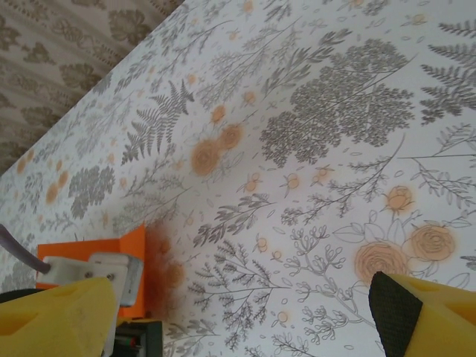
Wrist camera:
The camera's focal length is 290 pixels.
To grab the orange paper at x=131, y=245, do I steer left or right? left
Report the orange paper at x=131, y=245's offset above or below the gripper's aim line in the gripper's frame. down 0.128 m
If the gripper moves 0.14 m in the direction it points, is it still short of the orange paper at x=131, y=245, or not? yes
